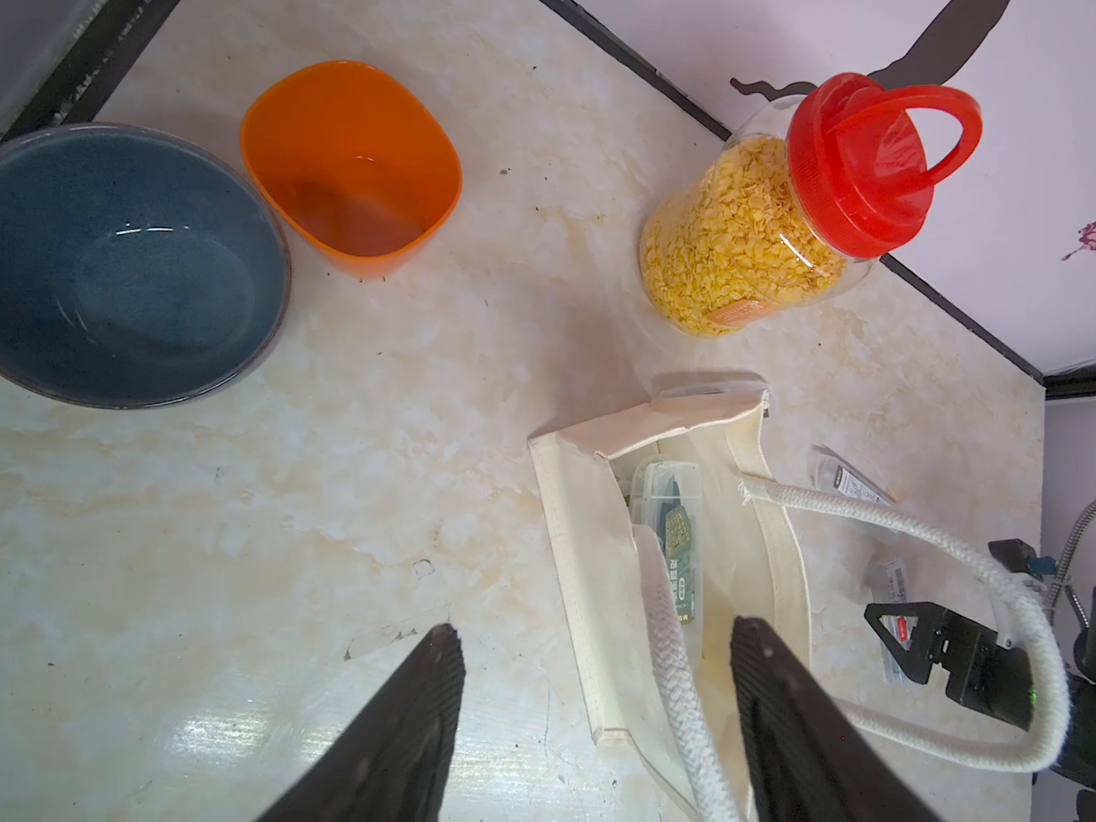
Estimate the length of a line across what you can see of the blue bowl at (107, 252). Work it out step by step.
Actual size ≈ 14.0 cm
Edge pixels: (84, 404), (132, 127)
Size in the image = √((132 - 84)² + (404 - 127)²) = 281 px
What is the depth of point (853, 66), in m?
0.45
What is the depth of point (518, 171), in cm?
40.6
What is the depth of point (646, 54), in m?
0.49
